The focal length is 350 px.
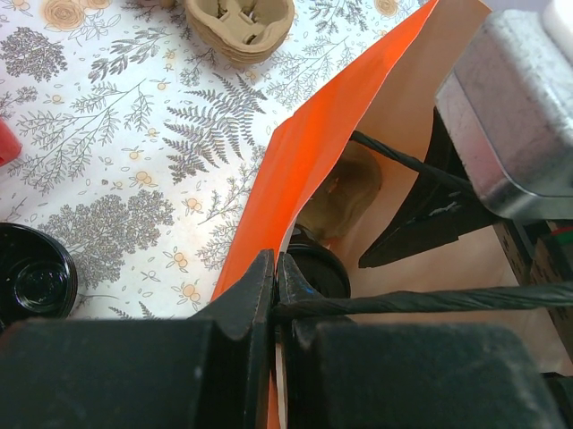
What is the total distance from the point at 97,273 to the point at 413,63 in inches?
13.03

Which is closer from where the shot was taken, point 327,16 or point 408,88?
point 408,88

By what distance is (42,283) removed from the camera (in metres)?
0.31

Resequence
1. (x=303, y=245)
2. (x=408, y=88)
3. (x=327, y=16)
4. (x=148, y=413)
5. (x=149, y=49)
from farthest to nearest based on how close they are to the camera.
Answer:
1. (x=327, y=16)
2. (x=149, y=49)
3. (x=303, y=245)
4. (x=408, y=88)
5. (x=148, y=413)

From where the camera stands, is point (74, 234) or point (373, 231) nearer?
point (373, 231)

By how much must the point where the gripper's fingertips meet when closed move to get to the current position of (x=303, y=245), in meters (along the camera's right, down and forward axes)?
(0.019, 0.003, 0.122)

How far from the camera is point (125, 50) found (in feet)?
1.29

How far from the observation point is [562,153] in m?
0.06

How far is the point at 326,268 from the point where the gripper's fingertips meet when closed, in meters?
0.14

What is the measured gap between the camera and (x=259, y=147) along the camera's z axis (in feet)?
1.38

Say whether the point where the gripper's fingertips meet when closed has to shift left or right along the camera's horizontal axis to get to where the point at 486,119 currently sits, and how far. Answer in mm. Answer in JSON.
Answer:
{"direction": "right", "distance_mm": 46}

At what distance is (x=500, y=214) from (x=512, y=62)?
32mm

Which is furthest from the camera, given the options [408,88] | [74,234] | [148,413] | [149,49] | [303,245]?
[149,49]

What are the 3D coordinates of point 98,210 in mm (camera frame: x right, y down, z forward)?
(-185, -7, 357)

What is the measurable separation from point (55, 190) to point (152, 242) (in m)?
0.11

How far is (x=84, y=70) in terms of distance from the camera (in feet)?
1.24

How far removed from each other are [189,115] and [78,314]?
0.782 ft

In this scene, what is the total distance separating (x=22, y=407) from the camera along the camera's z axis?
0.096ft

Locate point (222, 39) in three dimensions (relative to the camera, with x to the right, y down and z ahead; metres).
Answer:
(-0.059, -0.183, 0.358)

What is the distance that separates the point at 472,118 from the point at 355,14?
0.50 meters

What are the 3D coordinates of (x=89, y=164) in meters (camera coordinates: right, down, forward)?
(-0.198, -0.056, 0.362)

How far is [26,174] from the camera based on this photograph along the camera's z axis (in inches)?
13.53

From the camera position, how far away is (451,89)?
0.09m

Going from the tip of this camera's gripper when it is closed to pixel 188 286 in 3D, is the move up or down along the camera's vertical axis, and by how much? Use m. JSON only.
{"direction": "down", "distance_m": 0.055}

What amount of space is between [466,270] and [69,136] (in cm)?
38.8

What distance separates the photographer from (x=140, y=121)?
0.38 m

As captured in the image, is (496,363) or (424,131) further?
(424,131)
